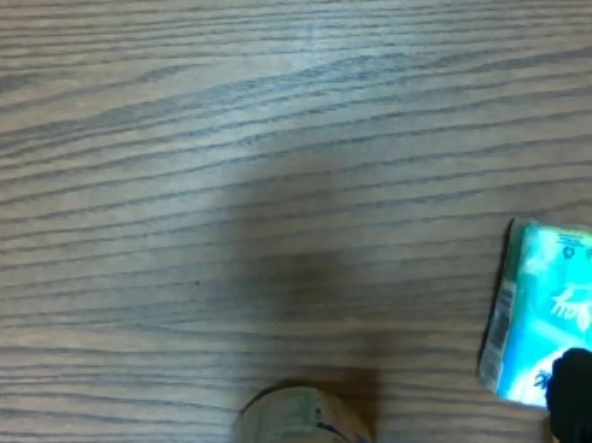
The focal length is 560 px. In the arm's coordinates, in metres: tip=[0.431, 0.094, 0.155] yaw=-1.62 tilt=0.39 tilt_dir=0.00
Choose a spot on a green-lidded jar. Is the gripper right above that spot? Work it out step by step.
Green-lidded jar: pixel (301, 440)
Going straight down, the gripper lands at: (291, 232)
Offset right in the picture ≈ 0.005 m
Offset up in the picture ≈ -0.066 m
Picture right, in the arm's axes = (cos(yaw), sin(yaw)) = (cos(-1.62), sin(-1.62)) = (-0.049, -0.999)
Picture up, in the arm's axes = (-sin(yaw), cos(yaw)) = (0.999, -0.049)
Move = offset right × picture right + offset up × picture up = 0.005 × (-0.049, -0.999) + (-0.066) × (0.999, -0.049) = (-0.066, -0.002) m
Goal = tip + move = (0.431, 0.094) + (-0.066, -0.002) = (0.365, 0.092) m
Distance to move = √((-0.066)² + (-0.002)²) = 0.066 m
Lined up (within 0.02 m)? 0.066 ≥ 0.02, so no
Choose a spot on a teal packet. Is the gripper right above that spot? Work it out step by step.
Teal packet: pixel (570, 299)
Going straight down, the gripper lands at: (291, 232)
Offset right in the picture ≈ 0.112 m
Offset up in the picture ≈ -0.021 m
Picture right, in the arm's axes = (cos(yaw), sin(yaw)) = (cos(-1.62), sin(-1.62)) = (-0.049, -0.999)
Picture up, in the arm's axes = (-sin(yaw), cos(yaw)) = (0.999, -0.049)
Move = offset right × picture right + offset up × picture up = 0.112 × (-0.049, -0.999) + (-0.021) × (0.999, -0.049) = (-0.026, -0.111) m
Goal = tip + move = (0.431, 0.094) + (-0.026, -0.111) = (0.405, -0.017) m
Distance to move = √((-0.026)² + (-0.111)²) = 0.114 m
Lined up (within 0.02 m)? 0.114 ≥ 0.02, so no
